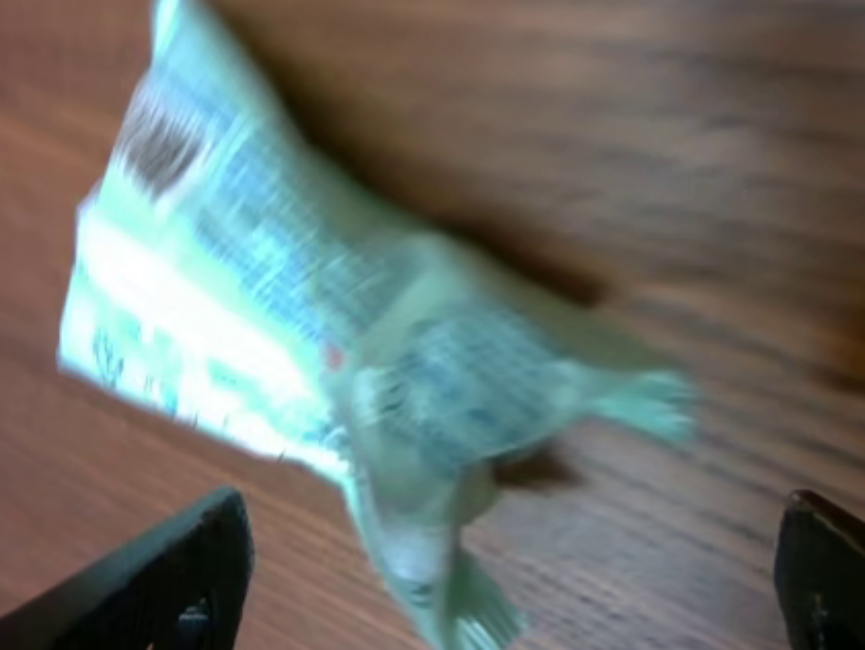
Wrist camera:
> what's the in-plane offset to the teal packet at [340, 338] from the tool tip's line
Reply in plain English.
0.030 m left and 0.013 m up, then it's aligned.
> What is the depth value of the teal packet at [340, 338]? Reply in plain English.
It's about 0.117 m away.
